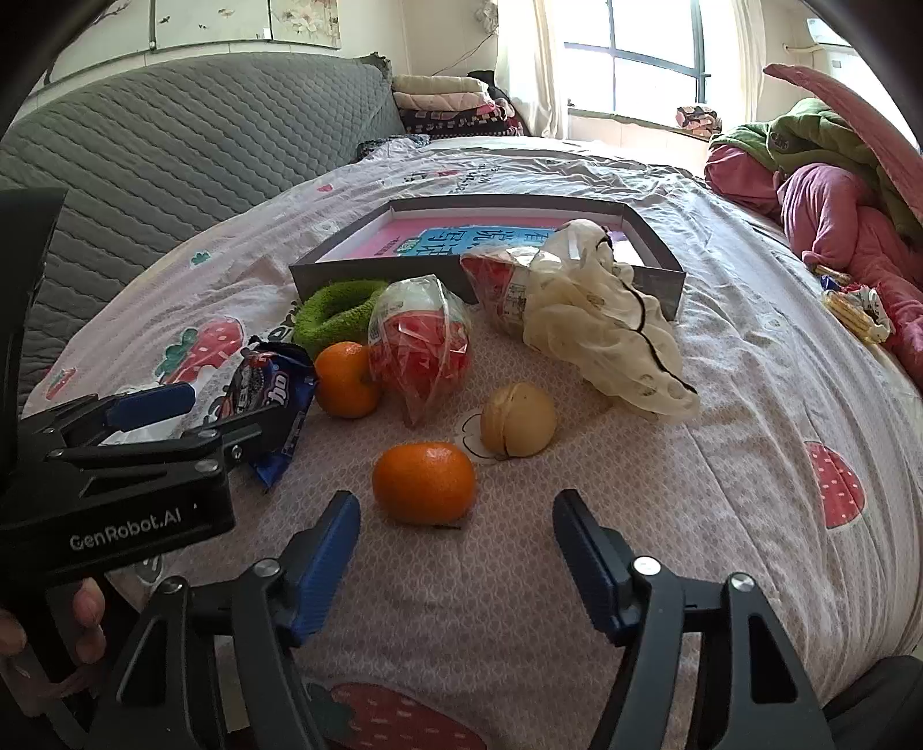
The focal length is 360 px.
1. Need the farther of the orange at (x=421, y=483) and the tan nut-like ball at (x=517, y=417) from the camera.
the tan nut-like ball
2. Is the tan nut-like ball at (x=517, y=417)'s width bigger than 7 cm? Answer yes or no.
no
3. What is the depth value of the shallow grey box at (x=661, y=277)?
around 19.5 cm
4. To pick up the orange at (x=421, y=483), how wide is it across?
around 3.8 cm
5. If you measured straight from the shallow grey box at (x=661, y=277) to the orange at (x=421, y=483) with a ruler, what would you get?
around 19.8 cm
